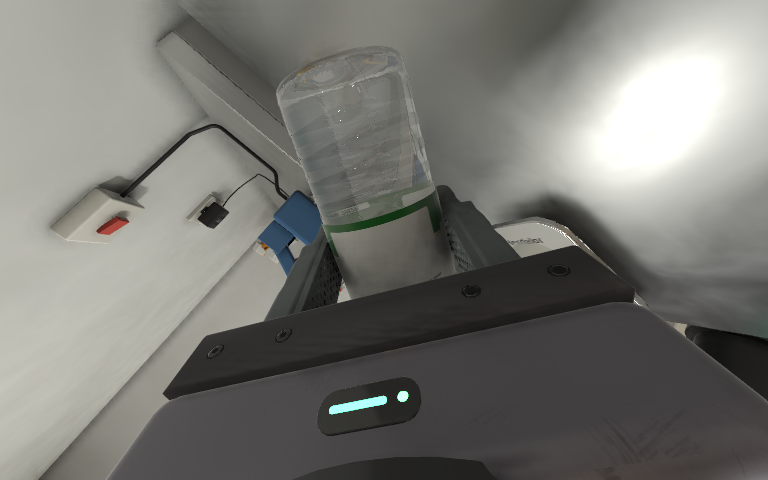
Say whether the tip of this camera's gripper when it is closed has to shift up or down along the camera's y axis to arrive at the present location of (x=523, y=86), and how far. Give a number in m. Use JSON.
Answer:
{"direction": "up", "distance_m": 0.064}

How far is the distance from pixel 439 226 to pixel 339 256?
2.03 inches

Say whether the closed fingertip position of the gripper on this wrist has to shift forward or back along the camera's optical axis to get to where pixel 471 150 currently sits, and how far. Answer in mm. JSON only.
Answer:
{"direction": "forward", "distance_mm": 21}

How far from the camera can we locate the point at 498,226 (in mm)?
236

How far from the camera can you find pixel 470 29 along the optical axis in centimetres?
13.6

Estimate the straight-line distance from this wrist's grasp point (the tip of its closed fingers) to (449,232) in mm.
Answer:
57

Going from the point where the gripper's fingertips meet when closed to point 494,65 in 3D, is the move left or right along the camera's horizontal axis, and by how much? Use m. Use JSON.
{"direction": "right", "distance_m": 0.055}

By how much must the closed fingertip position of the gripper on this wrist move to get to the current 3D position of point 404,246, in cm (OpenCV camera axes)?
(0.6, 1.8, -6.2)

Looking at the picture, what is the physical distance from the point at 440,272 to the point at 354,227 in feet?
0.159

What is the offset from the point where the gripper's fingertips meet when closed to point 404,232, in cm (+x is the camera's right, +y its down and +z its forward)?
(0.6, 1.2, -6.4)

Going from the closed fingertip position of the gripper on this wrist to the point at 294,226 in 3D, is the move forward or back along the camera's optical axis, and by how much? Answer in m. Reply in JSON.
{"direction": "forward", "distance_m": 0.295}

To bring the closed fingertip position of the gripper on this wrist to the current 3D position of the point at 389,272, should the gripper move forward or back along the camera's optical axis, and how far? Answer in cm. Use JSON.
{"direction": "back", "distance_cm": 5.9}

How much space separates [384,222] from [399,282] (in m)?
0.030

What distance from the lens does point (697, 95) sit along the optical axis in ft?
0.337

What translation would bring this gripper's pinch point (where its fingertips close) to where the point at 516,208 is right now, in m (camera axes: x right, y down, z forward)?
(0.108, -0.011, 0.044)

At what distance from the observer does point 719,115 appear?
103 millimetres

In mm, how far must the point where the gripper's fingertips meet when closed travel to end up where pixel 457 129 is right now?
83

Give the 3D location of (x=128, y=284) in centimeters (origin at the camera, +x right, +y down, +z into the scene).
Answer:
(-65.2, 11.4, 69.9)

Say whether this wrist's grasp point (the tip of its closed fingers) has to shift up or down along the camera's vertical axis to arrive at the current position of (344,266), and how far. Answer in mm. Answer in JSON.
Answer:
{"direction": "down", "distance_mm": 28}

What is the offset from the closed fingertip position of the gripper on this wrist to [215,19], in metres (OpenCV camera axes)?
(-0.185, -0.224, 0.112)
